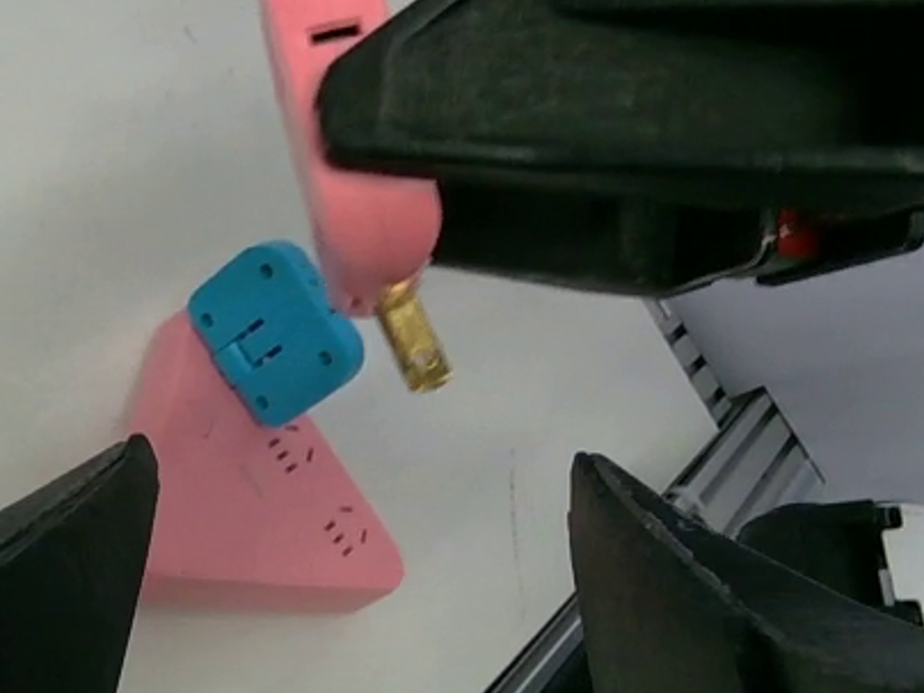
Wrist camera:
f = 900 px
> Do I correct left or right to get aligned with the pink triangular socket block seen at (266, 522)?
Left.
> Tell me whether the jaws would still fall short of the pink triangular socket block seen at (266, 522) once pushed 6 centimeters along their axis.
Yes.
